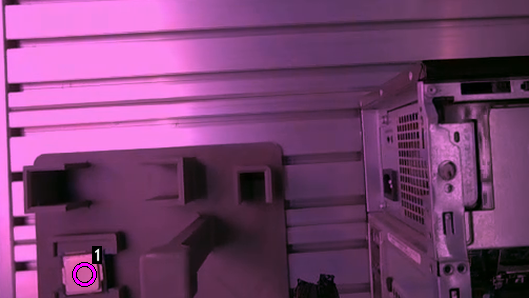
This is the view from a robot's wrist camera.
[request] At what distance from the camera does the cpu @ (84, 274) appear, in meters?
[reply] 0.349 metres
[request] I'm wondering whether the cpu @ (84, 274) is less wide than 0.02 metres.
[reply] no
